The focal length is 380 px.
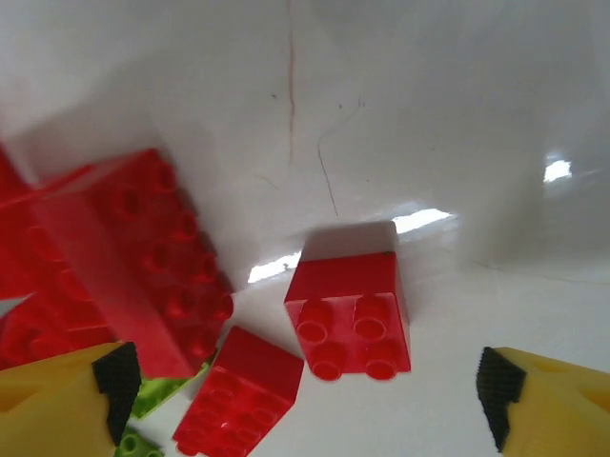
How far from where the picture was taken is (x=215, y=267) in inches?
4.91

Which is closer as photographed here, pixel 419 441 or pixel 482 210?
pixel 482 210

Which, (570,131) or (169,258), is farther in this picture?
(169,258)

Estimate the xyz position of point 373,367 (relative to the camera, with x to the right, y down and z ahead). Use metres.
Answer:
(0.020, 0.041, 0.109)

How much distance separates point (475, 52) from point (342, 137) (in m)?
0.035

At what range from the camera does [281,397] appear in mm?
130

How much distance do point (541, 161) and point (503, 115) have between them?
1.5 cm

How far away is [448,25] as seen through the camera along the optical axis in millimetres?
80

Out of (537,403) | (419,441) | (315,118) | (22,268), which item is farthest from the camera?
(419,441)

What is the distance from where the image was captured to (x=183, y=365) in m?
0.111

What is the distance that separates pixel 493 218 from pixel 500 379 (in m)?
0.041

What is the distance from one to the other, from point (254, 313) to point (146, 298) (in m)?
0.046

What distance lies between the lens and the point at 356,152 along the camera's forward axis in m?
0.098

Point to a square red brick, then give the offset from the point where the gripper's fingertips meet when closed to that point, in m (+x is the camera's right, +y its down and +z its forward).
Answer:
[350, 319], offset (0.012, -0.008, 0.011)

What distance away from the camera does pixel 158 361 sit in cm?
11.2

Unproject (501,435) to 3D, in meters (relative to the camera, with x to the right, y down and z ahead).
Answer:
(0.045, 0.047, 0.084)

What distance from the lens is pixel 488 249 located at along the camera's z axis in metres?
0.105

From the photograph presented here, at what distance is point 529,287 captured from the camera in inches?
4.26
